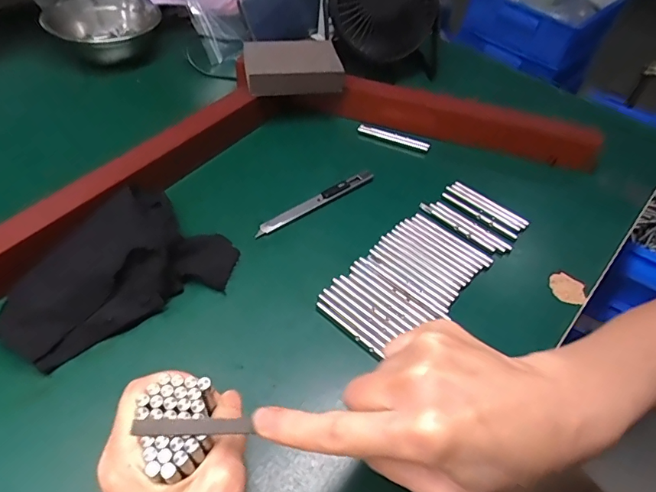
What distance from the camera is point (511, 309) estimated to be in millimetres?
538

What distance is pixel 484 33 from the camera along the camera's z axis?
1222 millimetres

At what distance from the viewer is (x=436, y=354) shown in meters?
0.194

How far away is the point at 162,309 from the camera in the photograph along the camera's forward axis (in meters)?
0.338

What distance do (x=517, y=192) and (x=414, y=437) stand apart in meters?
0.386

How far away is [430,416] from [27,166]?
66.0 cm

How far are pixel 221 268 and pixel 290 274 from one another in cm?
5.5

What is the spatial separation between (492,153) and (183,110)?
418mm

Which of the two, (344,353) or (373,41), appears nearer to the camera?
(344,353)

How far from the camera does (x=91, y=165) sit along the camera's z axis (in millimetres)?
664

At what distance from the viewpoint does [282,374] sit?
1.026ft

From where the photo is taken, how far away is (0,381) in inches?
11.63

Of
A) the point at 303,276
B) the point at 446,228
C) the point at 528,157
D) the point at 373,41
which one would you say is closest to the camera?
the point at 303,276

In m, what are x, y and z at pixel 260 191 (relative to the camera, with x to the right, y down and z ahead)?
(-0.063, -0.051, 0.431)

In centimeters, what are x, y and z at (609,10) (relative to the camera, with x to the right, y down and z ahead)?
(78.9, -66.1, 128.9)

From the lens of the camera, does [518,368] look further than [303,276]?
No

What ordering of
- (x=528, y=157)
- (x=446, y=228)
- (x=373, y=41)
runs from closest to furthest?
1. (x=446, y=228)
2. (x=528, y=157)
3. (x=373, y=41)

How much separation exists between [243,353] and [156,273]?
0.277ft

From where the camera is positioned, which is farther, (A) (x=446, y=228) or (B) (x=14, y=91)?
(B) (x=14, y=91)

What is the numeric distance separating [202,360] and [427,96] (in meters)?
0.344

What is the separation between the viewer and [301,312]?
34.5 cm

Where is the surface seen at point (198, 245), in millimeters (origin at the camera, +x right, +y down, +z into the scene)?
(-104, 0, 370)

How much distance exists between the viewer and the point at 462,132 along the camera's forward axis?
1.618ft
